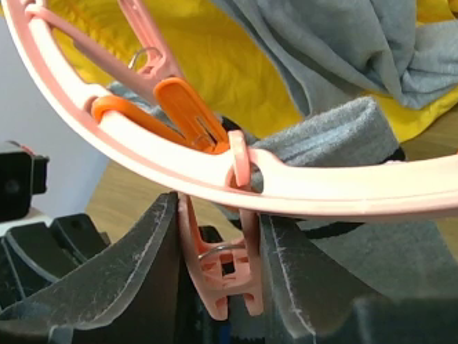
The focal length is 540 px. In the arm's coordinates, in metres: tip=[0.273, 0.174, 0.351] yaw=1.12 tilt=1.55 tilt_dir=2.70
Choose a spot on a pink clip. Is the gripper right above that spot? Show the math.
Pink clip: at (206, 257)
Where the gripper would land: (220, 207)
Offset right in the image: about -0.002 m
Offset up in the image: about -0.014 m
Image right, in the arm's axes = (cos(yaw), sin(yaw)) = (cos(1.12), sin(1.12)) = (0.436, 0.900)
Image up, in the arm's axes = (-sin(yaw), cos(yaw)) = (-0.900, 0.436)
Move = offset right * image right + offset up * image up = -0.002 * (0.436, 0.900) + (-0.014) * (-0.900, 0.436) = (0.012, -0.008) m
Target = tip + move = (0.273, 0.174) + (0.012, -0.008) = (0.285, 0.166) m
Length of the move = sqrt(0.012^2 + (-0.008)^2) = 0.014 m
Lined up (within 0.02 m)? 0.014 < 0.02, so yes
